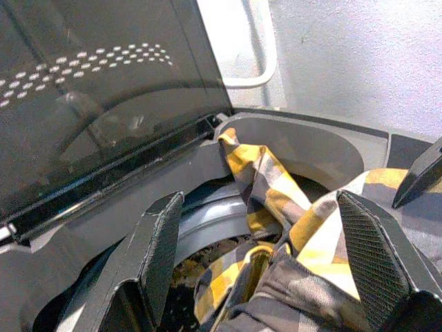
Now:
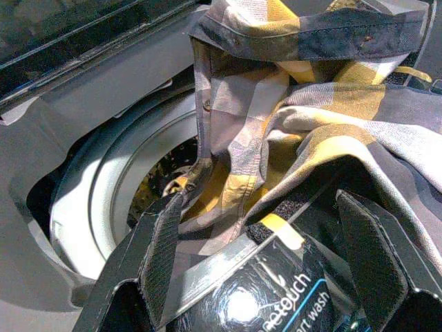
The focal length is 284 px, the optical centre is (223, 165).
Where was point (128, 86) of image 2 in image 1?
[140, 210]
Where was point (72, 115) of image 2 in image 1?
[89, 238]
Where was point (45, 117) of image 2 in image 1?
[66, 242]
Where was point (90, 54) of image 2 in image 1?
[111, 187]
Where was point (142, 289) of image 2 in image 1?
on the gripper
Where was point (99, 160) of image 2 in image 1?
hidden
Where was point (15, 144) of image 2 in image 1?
[36, 268]
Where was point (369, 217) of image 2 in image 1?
on the gripper
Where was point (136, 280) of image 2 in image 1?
on the gripper
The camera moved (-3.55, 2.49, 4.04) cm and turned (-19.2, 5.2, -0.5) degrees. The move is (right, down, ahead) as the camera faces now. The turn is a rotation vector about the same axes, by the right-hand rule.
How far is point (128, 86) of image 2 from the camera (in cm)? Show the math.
Same point in image 1: (140, 210)
Lens distortion: small
With the camera's turn undone = (140, 210) rotated by (19.2, -5.2, 0.5) degrees = (111, 113)
Shift in y = 113 - 86 = 27 px
Pixels from centre = 113 - 165 = -52 px
Depth = (focal length × move down - pixels from centre × move ahead) / shift = (284 × 2.49 - (-52) × 4.04) / 27 = (707.16 - (-210.08)) / 27 = 917.24 / 27 = 34.0 cm
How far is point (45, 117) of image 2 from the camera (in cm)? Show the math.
Same point in image 1: (66, 242)
Lens distortion: small
With the camera's turn undone = (66, 242) rotated by (19.2, -5.2, 0.5) degrees = (36, 145)
Shift in y = 145 - 117 = 28 px
Pixels from centre = 145 - 165 = -20 px
Depth = (focal length × move down - pixels from centre × move ahead) / shift = (284 × 2.49 - (-20) × 4.04) / 28 = (707.16 - (-80.8)) / 28 = 787.96 / 28 = 28.1 cm
